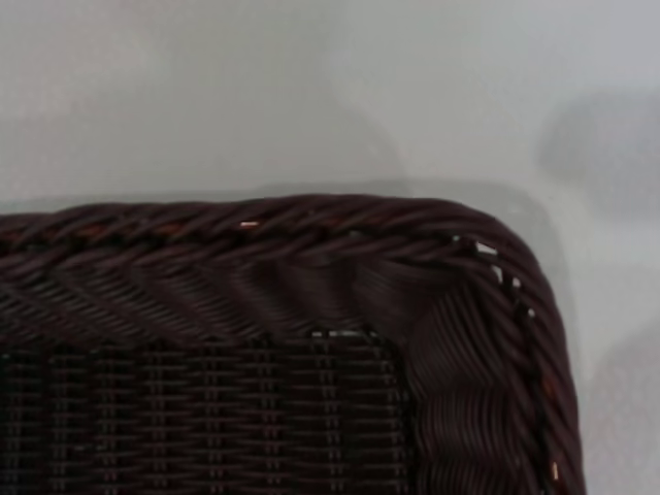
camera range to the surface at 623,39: 11 inches
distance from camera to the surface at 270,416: 10 inches
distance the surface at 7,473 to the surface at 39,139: 6 inches
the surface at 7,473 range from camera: 11 inches
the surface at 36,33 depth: 12 inches
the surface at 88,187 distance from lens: 11 inches
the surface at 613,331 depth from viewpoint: 11 inches
